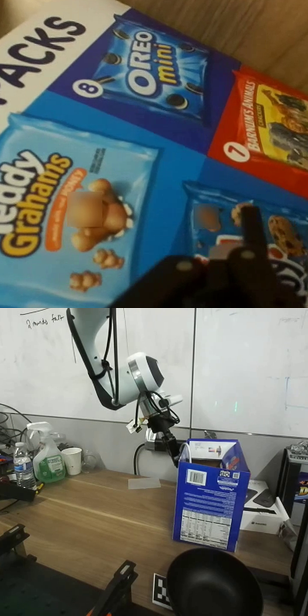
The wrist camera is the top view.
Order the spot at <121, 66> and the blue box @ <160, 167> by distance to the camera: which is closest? The blue box @ <160, 167>
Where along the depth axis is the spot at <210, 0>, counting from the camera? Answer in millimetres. Approximately 282 mm
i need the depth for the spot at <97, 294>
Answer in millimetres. Approximately 141 mm
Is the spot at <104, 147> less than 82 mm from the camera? No
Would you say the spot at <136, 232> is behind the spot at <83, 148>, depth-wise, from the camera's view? No
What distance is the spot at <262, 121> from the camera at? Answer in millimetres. Approximately 237 mm
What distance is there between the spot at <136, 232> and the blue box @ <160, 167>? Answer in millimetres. Approximately 37 mm
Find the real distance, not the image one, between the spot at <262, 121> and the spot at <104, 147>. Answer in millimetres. Approximately 96 mm
